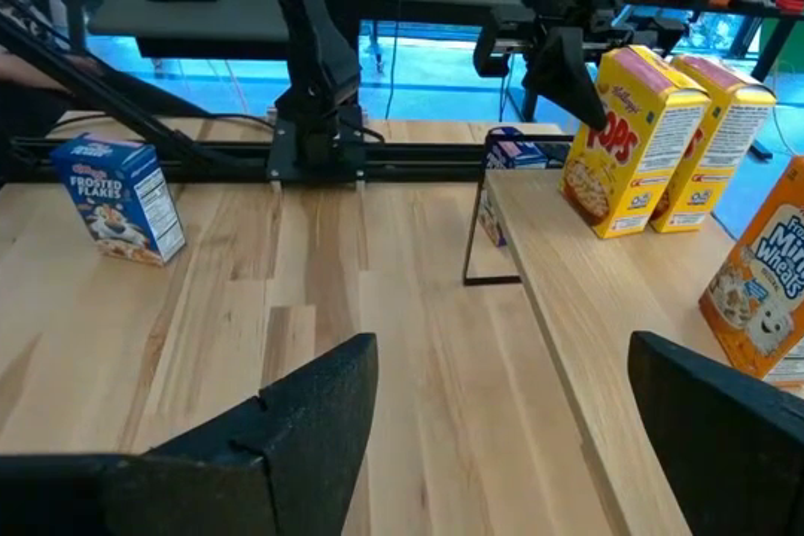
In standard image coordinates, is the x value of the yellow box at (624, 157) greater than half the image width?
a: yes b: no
a: yes
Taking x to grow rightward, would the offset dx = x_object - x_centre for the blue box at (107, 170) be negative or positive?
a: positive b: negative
b: negative
